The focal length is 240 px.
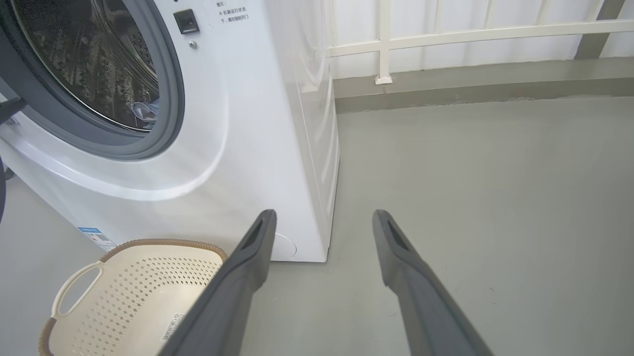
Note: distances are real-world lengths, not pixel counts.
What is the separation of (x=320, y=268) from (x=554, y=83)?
1.036m

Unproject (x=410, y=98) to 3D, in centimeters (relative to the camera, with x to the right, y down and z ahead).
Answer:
(36.5, -30.3, 92.5)

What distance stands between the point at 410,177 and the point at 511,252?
275 millimetres

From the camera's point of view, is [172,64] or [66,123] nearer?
[172,64]

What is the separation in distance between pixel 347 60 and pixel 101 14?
2.662ft

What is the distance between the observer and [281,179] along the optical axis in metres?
0.349

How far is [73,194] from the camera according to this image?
44.5 centimetres

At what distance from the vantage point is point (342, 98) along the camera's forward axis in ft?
3.149

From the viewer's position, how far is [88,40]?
524mm

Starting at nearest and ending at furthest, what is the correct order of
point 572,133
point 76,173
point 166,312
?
point 76,173 → point 166,312 → point 572,133

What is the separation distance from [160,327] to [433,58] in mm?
1258

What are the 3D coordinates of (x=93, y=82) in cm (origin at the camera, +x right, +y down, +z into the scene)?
(-48.3, -20.7, 50.7)

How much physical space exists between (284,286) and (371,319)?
17.7 cm

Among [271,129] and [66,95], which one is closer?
[271,129]

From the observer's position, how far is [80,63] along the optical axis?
49.9cm

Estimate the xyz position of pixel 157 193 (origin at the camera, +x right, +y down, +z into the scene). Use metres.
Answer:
(-0.278, 0.028, 0.424)

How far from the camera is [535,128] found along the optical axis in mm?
724

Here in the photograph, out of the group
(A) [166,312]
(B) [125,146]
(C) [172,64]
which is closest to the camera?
(C) [172,64]

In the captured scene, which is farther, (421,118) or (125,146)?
(421,118)

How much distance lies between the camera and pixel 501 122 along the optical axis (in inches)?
30.48

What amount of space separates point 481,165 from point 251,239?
28.86 inches

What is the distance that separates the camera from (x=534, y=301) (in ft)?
1.267

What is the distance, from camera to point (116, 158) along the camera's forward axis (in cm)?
39.4
